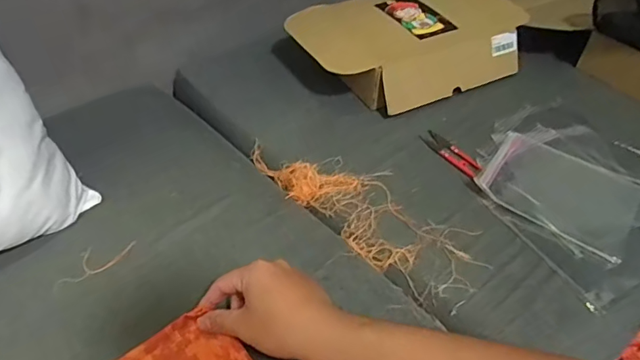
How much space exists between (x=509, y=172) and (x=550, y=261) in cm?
15.0

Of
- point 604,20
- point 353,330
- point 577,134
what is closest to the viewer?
point 353,330

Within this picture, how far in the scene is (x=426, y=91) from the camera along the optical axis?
741 mm

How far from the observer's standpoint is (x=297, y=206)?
587mm

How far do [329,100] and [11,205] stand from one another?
0.43 meters

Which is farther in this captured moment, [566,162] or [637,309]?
[566,162]

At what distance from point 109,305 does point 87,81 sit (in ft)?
1.22

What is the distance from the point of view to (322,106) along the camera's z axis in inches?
28.53

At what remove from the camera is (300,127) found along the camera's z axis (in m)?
0.70

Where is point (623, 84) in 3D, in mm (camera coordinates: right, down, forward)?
(489, -154, 771)

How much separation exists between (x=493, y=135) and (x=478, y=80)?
0.393 feet

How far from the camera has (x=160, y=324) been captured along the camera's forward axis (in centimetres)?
46.4

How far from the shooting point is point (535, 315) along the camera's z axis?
494 mm

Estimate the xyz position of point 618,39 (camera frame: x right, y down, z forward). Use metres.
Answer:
(0.474, -0.223, 0.761)

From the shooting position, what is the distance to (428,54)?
2.425 feet

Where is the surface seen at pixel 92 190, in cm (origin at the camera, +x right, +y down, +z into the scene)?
(-27.3, 1.3, 57.5)

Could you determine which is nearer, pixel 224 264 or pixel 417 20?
pixel 224 264

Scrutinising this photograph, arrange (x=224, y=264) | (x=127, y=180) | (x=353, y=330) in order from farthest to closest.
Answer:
(x=127, y=180) → (x=224, y=264) → (x=353, y=330)

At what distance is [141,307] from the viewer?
1.564 feet

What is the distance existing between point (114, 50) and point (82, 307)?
0.40m

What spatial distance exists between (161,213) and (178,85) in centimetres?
28.7

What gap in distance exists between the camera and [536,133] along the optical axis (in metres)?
0.69

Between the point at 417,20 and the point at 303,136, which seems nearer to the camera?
the point at 303,136
